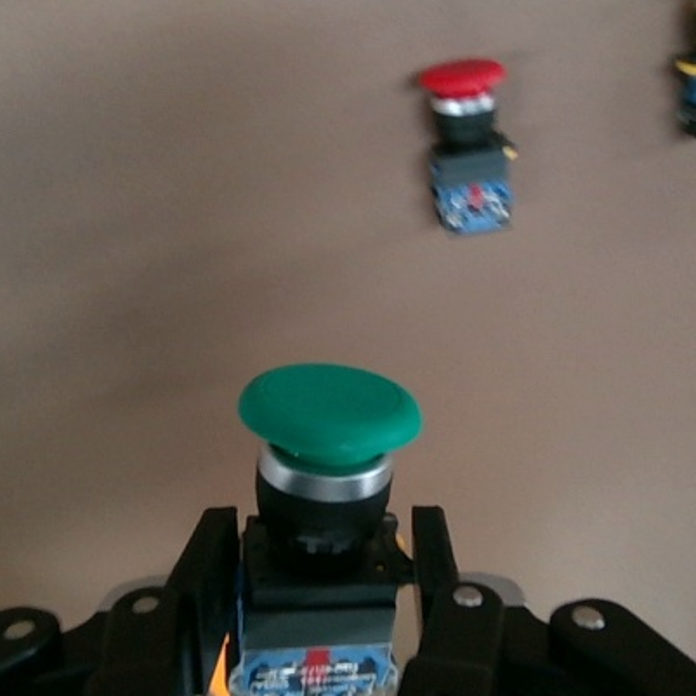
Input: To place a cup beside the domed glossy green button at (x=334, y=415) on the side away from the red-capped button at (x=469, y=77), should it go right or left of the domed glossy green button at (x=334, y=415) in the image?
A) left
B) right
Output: A
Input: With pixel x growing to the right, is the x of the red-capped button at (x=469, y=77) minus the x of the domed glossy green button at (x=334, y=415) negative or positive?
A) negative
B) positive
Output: B
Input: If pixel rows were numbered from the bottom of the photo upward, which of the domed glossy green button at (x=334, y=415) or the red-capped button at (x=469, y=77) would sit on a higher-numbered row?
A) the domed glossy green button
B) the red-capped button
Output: B
